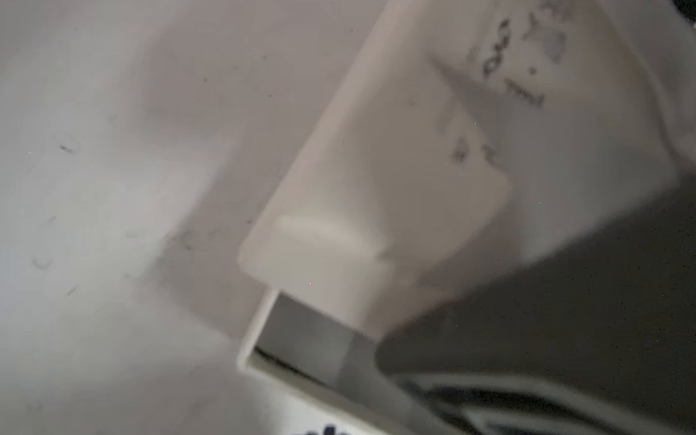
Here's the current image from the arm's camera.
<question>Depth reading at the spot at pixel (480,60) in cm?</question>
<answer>about 6.6 centimeters</answer>
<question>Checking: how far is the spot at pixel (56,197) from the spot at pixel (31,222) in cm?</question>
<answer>about 0.7 centimeters</answer>
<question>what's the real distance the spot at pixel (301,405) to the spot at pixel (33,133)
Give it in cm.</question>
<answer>about 8.3 centimeters</answer>
